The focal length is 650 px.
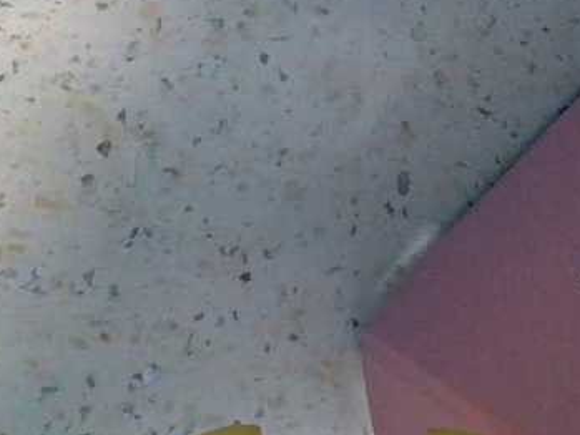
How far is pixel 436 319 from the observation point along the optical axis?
4.85 inches

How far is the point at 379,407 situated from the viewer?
0.458 ft

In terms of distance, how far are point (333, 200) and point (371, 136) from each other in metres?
0.016

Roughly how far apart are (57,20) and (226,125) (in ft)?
0.120

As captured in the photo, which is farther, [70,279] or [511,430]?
[70,279]

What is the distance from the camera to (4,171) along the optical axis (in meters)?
0.123

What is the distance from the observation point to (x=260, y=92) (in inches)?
5.30

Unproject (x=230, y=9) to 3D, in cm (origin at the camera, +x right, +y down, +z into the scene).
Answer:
(-1.2, -4.2, 13.1)

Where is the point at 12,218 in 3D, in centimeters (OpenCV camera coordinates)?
(-5.1, 0.0, 12.4)

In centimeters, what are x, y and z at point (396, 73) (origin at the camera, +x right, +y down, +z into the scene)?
(2.4, -3.2, 14.3)

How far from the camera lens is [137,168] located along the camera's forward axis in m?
0.129

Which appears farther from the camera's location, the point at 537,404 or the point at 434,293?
the point at 434,293

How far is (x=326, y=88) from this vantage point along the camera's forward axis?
13.9 centimetres

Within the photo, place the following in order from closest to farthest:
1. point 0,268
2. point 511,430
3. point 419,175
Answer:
1. point 511,430
2. point 0,268
3. point 419,175

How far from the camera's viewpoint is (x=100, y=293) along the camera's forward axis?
0.130 meters

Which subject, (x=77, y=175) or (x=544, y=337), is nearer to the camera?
(x=544, y=337)

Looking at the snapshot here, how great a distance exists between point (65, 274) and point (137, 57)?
44mm

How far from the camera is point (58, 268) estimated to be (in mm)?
127

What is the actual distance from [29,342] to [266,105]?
6.6 centimetres

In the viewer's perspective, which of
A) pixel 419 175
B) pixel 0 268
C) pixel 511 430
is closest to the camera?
pixel 511 430

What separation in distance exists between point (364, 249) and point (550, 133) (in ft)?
0.173

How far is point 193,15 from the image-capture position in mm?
129

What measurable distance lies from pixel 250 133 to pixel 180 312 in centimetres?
4.0
